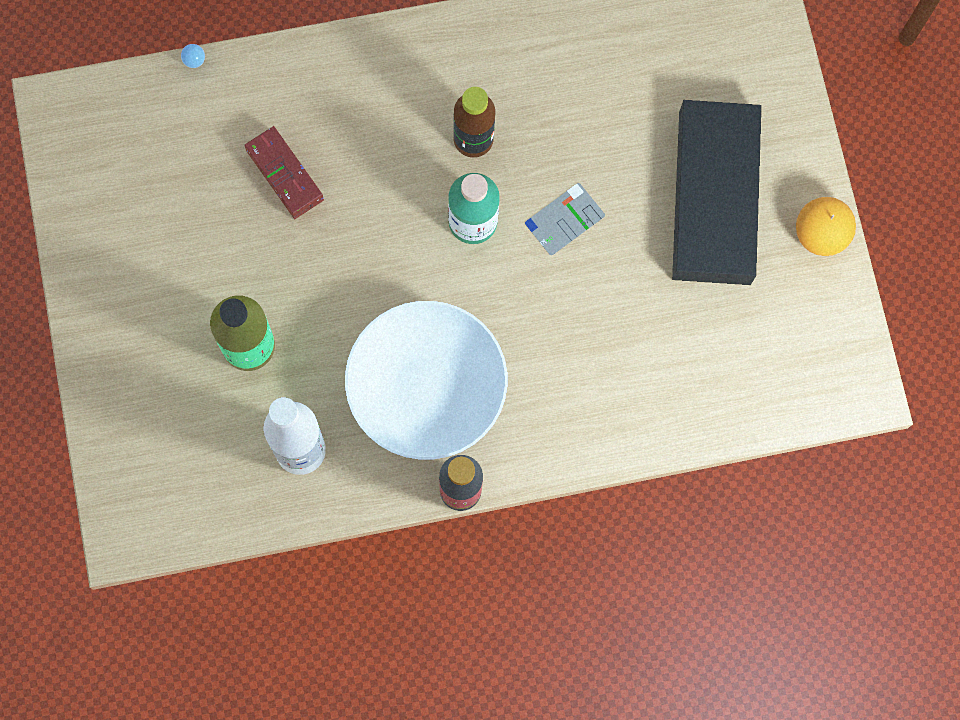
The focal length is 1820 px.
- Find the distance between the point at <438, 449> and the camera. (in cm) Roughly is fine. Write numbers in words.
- Two hundred thirteen centimetres.
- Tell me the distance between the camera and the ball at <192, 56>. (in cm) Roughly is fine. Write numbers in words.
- Two hundred twenty-three centimetres.
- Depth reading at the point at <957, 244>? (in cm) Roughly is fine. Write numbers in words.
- Three hundred four centimetres.
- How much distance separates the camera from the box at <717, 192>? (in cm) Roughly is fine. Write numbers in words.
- Two hundred nineteen centimetres.
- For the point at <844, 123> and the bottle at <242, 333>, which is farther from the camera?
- The point at <844, 123>.
